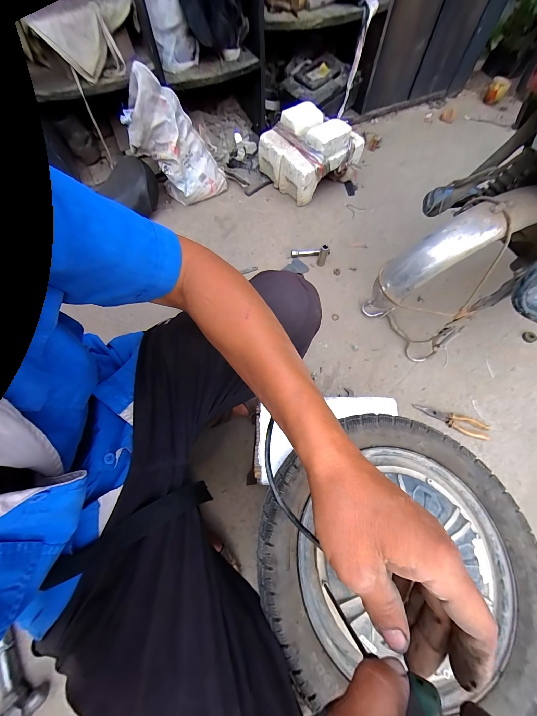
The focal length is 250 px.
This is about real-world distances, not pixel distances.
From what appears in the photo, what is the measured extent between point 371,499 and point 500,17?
6.228ft

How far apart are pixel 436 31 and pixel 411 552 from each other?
1543mm

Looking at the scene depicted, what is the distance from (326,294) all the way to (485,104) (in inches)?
55.25

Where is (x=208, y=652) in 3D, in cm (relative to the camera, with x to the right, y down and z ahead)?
(-6.3, 30.5, 26.3)

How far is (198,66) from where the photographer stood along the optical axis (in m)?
0.892

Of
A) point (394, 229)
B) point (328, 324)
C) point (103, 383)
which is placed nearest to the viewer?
point (103, 383)

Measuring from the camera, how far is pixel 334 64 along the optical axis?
1278 millimetres

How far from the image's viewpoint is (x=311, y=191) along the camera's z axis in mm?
979

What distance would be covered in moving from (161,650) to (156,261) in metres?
0.386

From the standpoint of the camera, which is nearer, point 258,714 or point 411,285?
point 258,714

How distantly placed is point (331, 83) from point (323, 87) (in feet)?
0.192

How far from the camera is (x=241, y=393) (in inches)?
16.20

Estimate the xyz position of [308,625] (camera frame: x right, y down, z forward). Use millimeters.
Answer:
(46, 310, 294)

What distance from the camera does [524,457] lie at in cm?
64.5

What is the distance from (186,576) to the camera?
30.6cm

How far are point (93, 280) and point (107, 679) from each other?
1.274 ft

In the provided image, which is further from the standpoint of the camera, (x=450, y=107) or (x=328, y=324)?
(x=450, y=107)

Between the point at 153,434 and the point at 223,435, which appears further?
the point at 223,435

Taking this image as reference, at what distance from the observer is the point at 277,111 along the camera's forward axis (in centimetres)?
113.2

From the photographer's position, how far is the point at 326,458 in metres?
0.179

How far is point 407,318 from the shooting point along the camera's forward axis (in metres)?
0.803

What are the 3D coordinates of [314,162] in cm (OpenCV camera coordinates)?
(16.0, -67.7, 87.8)

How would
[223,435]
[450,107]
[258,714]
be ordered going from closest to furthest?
[258,714] → [223,435] → [450,107]
